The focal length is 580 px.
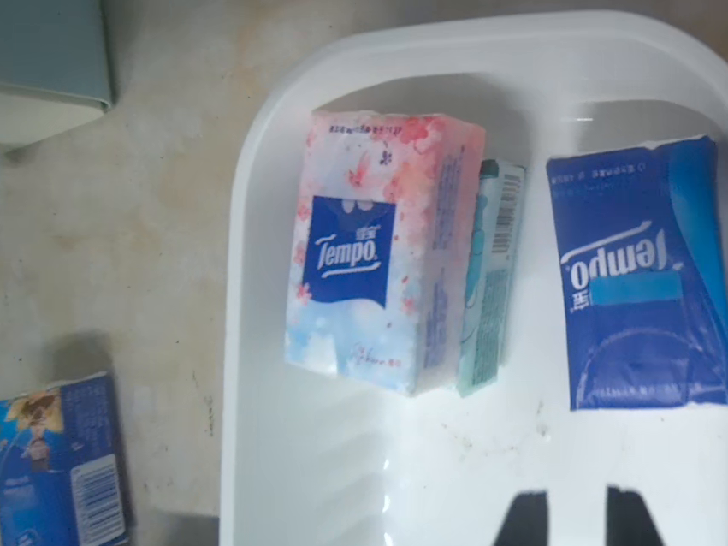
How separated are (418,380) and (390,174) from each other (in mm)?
55

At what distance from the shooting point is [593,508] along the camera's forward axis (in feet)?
0.645

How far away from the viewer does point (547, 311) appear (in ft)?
0.660

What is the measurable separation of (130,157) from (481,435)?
22.2cm

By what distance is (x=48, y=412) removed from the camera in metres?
0.325

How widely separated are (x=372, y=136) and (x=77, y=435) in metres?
0.227

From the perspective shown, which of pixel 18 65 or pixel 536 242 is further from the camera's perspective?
pixel 18 65

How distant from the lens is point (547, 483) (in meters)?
0.206

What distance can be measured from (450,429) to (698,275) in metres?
0.117

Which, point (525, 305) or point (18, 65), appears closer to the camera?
point (525, 305)

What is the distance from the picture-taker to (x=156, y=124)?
1.055ft

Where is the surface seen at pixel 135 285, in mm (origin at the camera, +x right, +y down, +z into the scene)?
(-104, 3, 336)

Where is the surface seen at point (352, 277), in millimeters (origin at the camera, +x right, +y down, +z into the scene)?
(-1, 1, 175)

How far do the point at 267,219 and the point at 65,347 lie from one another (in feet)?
0.694

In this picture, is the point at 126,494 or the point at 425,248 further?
the point at 126,494

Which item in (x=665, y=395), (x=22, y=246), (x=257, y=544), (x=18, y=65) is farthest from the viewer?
(x=22, y=246)

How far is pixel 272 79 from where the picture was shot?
0.906ft

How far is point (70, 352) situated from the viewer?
366mm

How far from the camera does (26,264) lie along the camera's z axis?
0.385 meters

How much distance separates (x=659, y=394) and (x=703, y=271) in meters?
0.035

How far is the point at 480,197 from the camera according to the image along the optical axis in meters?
0.180

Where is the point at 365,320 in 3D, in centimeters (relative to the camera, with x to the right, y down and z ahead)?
(0.2, 1.2, 17.2)

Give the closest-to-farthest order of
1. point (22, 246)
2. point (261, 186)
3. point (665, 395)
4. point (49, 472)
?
point (665, 395)
point (261, 186)
point (49, 472)
point (22, 246)
